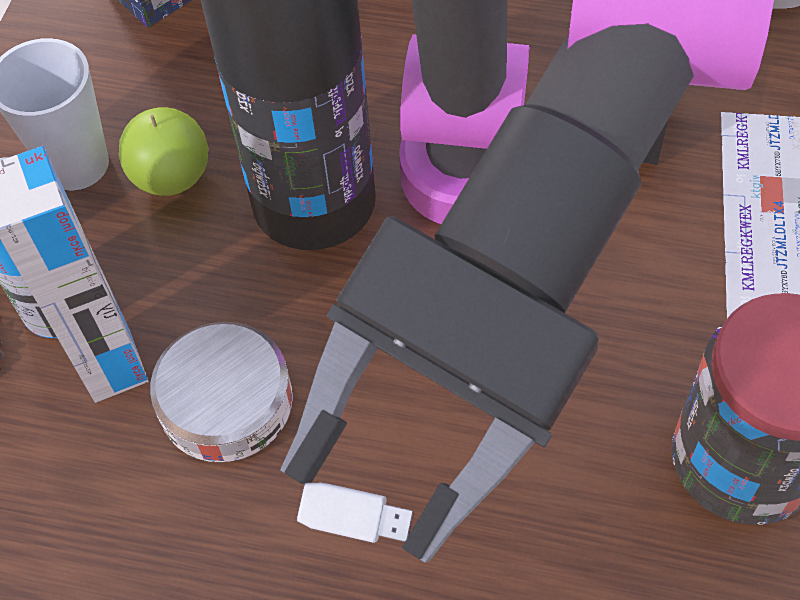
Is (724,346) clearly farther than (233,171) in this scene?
No

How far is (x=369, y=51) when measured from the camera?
91.6 centimetres

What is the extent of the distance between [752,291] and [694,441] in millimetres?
160

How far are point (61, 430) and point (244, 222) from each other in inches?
7.47

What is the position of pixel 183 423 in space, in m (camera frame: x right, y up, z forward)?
(-0.130, -0.074, 0.721)

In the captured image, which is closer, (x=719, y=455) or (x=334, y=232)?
(x=719, y=455)

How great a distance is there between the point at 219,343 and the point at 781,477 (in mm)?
341

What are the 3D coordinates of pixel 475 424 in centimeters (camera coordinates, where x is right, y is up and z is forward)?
(4.7, -7.8, 75.2)

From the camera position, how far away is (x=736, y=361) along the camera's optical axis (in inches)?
24.47

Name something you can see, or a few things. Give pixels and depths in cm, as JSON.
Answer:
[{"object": "box", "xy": [65, 275], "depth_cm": 65.2}, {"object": "USB stick", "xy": [352, 513], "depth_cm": 46.6}]

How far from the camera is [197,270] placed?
2.687 ft

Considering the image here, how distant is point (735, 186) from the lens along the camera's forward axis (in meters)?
0.838

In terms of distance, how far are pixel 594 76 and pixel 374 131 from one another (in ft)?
1.407

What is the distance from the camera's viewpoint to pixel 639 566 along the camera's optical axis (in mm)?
702

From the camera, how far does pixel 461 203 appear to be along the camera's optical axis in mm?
466

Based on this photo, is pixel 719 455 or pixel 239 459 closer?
pixel 719 455

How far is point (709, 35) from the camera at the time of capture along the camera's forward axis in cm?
45.8

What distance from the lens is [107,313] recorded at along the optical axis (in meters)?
0.696
